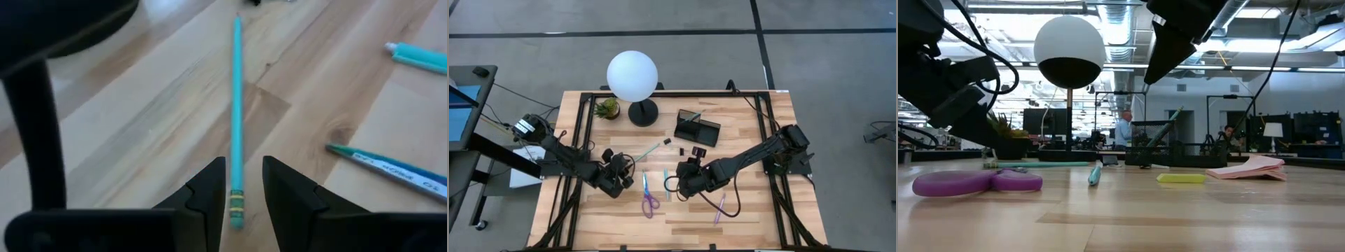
Tell me if the tool tip is pointed at the thin teal pencil at (236, 105) with no more than 0.03 meters of miss. Answer yes or no. Answer: Yes
How much approach distance remains between the fingertips and the thin teal pencil at (236, 105)? I need it in meters. Answer: 0.063 meters
